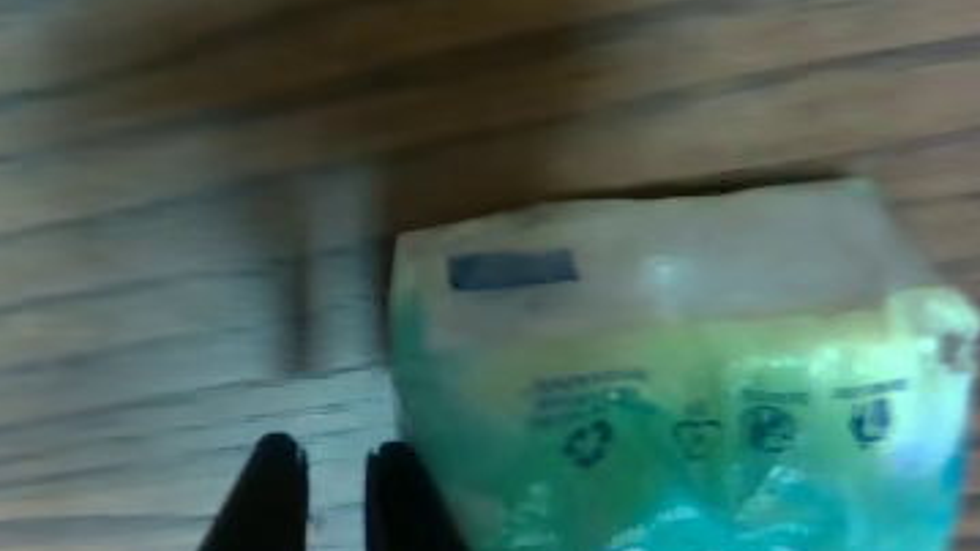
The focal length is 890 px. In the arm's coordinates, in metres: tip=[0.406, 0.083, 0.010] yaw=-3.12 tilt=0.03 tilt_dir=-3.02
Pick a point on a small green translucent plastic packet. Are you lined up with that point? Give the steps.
Small green translucent plastic packet: pixel (683, 358)
Where the gripper would land: (359, 391)
Gap right in the picture ≈ 0.030 m
Gap up in the picture ≈ 0.020 m
Picture right, in the arm's axes = (cos(yaw), sin(yaw)) = (cos(-3.12), sin(-3.12)) = (-1.000, -0.022)
Picture up, in the arm's axes = (-sin(yaw), cos(yaw)) = (0.022, -1.000)
Move = gap right * picture right + gap up * picture up = 0.030 * (-1.000, -0.022) + 0.020 * (0.022, -1.000) = (-0.030, -0.021) m
Goal = tip + move = (0.406, 0.083) + (-0.030, -0.021) = (0.376, 0.062) m
Distance to move = sqrt((-0.030)^2 + (-0.021)^2) = 0.037 m
Lined up (within 0.02 m)? 0.037 >= 0.02, so no
